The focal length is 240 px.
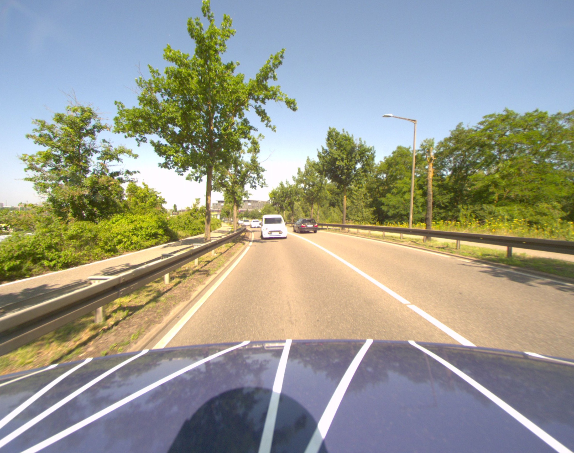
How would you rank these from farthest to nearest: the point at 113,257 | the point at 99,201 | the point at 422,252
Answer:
the point at 99,201 > the point at 422,252 > the point at 113,257

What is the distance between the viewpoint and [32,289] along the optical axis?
5443 millimetres

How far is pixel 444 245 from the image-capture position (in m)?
11.3

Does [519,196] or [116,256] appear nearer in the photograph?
[116,256]

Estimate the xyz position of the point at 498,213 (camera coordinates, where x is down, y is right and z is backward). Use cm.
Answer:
(-106, 1786, -1989)

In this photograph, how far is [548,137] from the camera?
18.9 m

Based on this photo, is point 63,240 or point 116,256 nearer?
point 63,240

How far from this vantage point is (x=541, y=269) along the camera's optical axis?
6.23m

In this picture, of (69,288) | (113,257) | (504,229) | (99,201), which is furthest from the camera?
(504,229)

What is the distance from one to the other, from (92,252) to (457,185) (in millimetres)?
30282

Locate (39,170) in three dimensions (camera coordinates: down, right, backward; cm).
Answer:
(-230, -1019, -995)

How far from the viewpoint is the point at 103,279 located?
641 centimetres

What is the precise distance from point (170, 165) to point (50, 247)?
5.42 metres

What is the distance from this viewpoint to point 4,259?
5526 millimetres

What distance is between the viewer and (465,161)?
25.3 meters

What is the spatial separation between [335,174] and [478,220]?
12646mm

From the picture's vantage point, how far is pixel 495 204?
865 inches

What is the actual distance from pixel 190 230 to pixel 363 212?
27860mm

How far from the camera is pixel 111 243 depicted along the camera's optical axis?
943 cm

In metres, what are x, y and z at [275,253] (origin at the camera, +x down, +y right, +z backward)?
(1.25, -0.49, -11.18)

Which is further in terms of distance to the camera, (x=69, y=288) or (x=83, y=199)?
(x=83, y=199)

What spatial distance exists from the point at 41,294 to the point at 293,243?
1127 centimetres

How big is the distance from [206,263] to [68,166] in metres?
7.90
